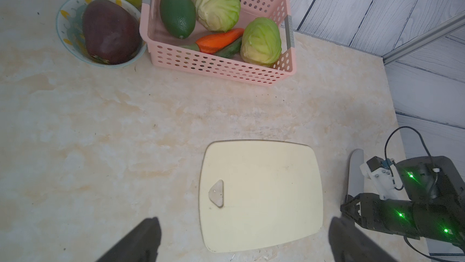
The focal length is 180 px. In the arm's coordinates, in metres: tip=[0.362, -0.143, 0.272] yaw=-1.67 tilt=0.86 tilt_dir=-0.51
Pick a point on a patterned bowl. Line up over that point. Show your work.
Patterned bowl: at (69, 20)
Going straight down, the gripper lands at: (176, 187)
Gap right in the image ≈ -0.181 m
Gap up in the image ≈ 0.230 m
Image right, in the arm's axes = (cos(yaw), sin(yaw)) = (cos(-1.67), sin(-1.67)) = (-0.099, -0.995)
Image up, in the arm's axes = (-sin(yaw), cos(yaw)) = (0.995, -0.099)
Move = gap right × image right + gap up × image up = -0.181 × (-0.099, -0.995) + 0.230 × (0.995, -0.099) = (0.247, 0.157) m
Target = tip + move = (0.362, -0.143) + (0.247, 0.157) = (0.609, 0.014) m
Distance to move = √(0.247² + 0.157²) = 0.293 m
Lined up already (within 0.02 m)? 0.293 ≥ 0.02, so no
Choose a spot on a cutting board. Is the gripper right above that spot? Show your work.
Cutting board: at (261, 204)
Going straight down, the gripper lands at: (176, 187)
Gap right in the image ≈ 0.169 m
Gap up in the image ≈ -0.034 m
Image right, in the arm's axes = (cos(yaw), sin(yaw)) = (cos(-1.67), sin(-1.67)) = (-0.099, -0.995)
Image up, in the arm's axes = (-sin(yaw), cos(yaw)) = (0.995, -0.099)
Move = gap right × image right + gap up × image up = 0.169 × (-0.099, -0.995) + (-0.034) × (0.995, -0.099) = (-0.051, -0.165) m
Target = tip + move = (0.362, -0.143) + (-0.051, -0.165) = (0.311, -0.308) m
Distance to move = √((-0.051)² + (-0.165)²) = 0.173 m
Lined up (within 0.02 m)? 0.173 ≥ 0.02, so no
